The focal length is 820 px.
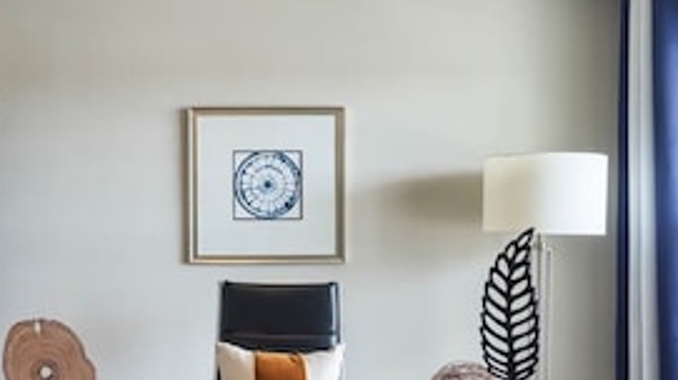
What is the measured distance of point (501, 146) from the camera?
396 cm

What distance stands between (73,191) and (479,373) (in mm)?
2308

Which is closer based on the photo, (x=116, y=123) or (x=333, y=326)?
(x=333, y=326)

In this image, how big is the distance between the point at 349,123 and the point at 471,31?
71 centimetres

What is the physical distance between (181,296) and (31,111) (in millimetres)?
1101

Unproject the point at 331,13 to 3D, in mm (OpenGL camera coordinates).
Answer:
(-50, 802, -3931)

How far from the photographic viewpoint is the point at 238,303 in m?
3.05

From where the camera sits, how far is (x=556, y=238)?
13.0 ft

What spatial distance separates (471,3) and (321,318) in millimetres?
1788

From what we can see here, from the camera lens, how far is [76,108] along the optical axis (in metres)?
3.74

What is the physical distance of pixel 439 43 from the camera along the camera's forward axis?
398 centimetres

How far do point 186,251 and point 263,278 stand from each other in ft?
1.26

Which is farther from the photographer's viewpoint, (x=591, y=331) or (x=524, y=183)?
(x=591, y=331)

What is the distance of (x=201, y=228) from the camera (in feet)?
12.3

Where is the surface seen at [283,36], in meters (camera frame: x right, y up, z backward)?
(-0.27, 0.70, -3.90)

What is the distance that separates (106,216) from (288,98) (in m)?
1.01

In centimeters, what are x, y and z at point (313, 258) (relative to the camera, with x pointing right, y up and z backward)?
(-12, -33, -381)

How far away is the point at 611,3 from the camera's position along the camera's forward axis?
4094mm

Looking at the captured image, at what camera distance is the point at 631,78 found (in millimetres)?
3755

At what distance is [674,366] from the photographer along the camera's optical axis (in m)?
3.38
